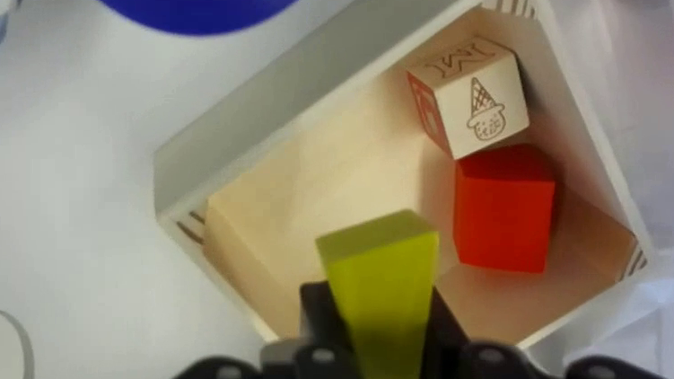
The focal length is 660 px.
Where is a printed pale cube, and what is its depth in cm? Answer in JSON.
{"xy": [467, 89], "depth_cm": 23.0}
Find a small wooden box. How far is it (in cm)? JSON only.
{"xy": [310, 156], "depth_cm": 26.8}
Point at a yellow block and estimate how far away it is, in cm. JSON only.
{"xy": [379, 255], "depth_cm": 14.3}
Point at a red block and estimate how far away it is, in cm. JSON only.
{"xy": [506, 179], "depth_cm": 24.9}
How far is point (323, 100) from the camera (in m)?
0.196
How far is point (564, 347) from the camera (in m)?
0.295
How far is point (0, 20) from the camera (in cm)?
19.7
